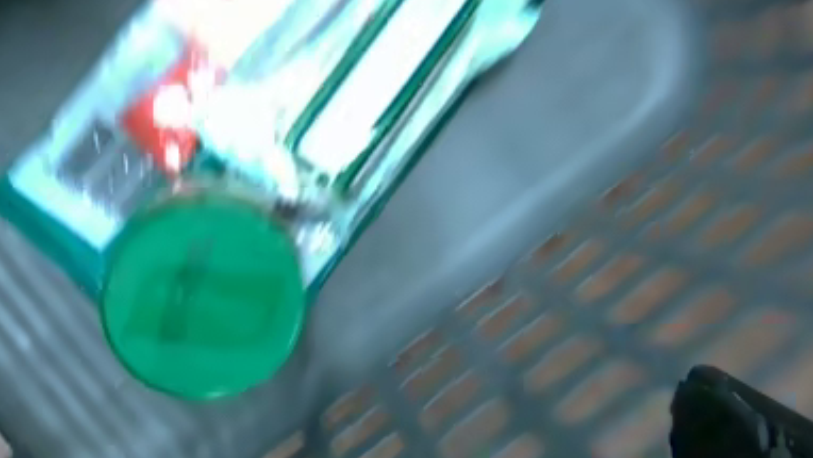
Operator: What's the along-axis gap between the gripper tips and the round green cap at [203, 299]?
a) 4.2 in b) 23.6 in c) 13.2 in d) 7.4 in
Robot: a) 4.2 in
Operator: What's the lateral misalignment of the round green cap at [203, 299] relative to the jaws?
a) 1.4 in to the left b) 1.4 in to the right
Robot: a) 1.4 in to the left
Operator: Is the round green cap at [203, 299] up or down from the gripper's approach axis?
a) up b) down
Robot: b) down
